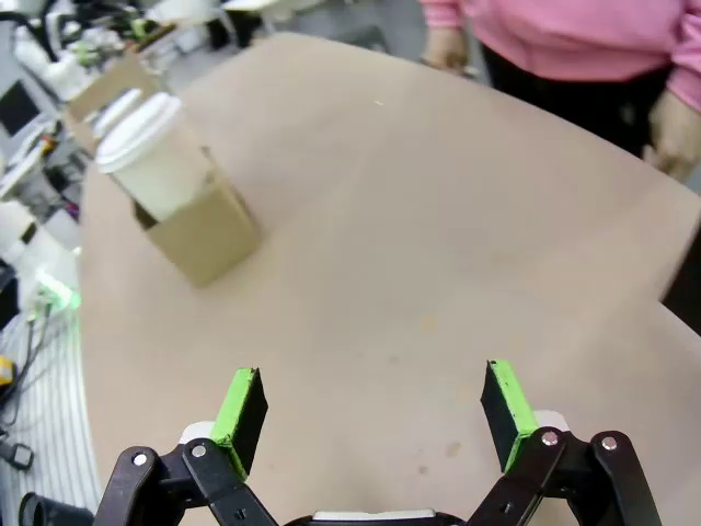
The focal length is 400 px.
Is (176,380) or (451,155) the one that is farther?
(451,155)

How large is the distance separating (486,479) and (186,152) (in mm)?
337

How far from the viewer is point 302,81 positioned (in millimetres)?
627

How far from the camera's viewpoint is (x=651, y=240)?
260 mm

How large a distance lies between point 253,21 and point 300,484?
15.552ft

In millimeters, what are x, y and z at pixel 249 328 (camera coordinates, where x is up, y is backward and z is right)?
(-49, -343, -90)

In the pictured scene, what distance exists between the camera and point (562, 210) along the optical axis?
307 millimetres

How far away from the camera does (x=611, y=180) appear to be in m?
0.307

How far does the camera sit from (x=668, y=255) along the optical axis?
0.809 feet

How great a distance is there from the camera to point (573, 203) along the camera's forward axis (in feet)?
1.011

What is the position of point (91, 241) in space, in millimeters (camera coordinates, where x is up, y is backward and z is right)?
(51, -559, -426)

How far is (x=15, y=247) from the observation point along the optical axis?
0.601 metres

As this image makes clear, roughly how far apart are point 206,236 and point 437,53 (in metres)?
0.409

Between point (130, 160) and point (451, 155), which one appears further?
point (451, 155)

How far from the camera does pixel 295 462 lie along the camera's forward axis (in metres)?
0.257

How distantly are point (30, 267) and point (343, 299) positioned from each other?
0.734 metres

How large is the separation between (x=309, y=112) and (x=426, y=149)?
218mm

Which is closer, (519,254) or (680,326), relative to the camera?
(680,326)

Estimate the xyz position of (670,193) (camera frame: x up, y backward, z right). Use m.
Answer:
(0.072, -0.275, 0.293)

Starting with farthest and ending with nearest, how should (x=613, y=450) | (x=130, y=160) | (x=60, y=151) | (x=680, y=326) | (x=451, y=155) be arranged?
(x=60, y=151)
(x=451, y=155)
(x=130, y=160)
(x=680, y=326)
(x=613, y=450)

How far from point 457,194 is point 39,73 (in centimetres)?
215.9

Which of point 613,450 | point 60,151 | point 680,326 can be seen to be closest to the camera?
point 613,450

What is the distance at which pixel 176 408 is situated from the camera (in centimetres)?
31.6
